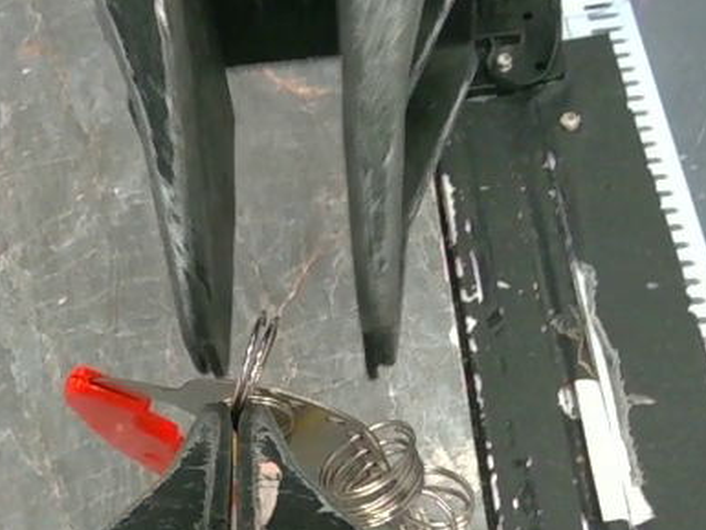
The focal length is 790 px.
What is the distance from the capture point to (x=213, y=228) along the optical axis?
0.12 m

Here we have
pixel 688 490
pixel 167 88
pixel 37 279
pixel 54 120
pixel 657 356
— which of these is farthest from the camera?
pixel 54 120

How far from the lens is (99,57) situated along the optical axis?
0.54m

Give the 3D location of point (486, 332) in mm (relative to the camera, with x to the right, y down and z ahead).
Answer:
(68, 36, 428)

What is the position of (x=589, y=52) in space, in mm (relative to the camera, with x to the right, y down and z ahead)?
(138, -126, 505)

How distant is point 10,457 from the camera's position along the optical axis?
0.41 m

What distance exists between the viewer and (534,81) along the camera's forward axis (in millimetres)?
491

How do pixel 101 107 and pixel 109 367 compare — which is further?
pixel 101 107

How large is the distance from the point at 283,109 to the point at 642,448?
11.19 inches

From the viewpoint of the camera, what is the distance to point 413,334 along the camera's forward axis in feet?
1.41

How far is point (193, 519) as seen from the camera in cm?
8.9

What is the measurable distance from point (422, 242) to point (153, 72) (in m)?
0.34

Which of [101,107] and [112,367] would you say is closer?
[112,367]

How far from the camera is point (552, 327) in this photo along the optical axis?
426mm

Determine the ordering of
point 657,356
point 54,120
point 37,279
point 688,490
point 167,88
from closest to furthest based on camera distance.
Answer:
point 167,88 < point 688,490 < point 657,356 < point 37,279 < point 54,120

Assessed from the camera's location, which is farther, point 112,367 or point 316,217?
point 316,217

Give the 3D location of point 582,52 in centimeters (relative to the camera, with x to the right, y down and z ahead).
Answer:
(13.4, -12.6, 50.6)

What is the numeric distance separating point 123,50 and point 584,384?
1.114 ft

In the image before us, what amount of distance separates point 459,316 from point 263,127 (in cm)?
17.4

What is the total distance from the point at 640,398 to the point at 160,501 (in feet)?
1.15

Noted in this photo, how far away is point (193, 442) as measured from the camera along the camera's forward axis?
0.12m

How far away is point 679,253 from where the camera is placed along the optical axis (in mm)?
439

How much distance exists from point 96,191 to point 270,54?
0.35 meters
